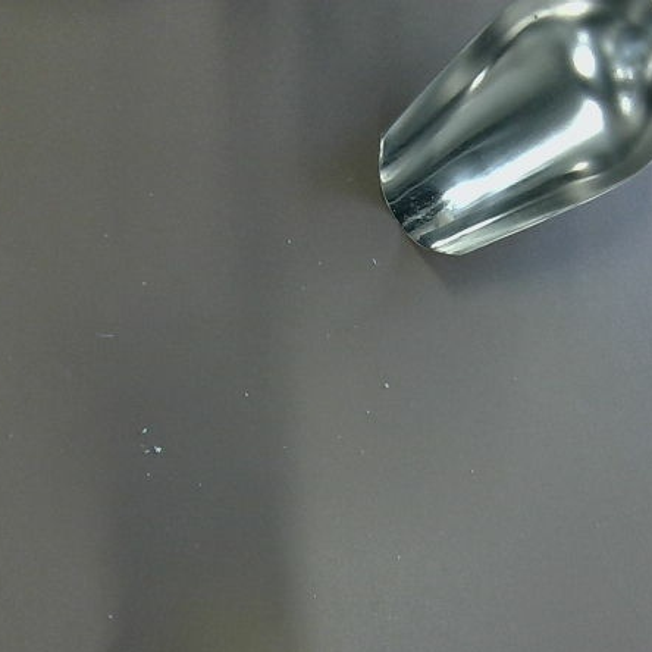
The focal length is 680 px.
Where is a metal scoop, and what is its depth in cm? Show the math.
Location: (563, 99)
Opposite edges: (486, 30), (631, 175)
Size in pixels = sqrt((631 - 486)**2 + (175 - 30)**2) = 205 px
True size ~ 9.6 cm
Distance = focal length * true size / size in pixels = 680 * 9.6 / 205 = 31.8 cm
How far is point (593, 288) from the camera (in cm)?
35.0
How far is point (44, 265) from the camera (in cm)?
33.8
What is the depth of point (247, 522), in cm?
34.2
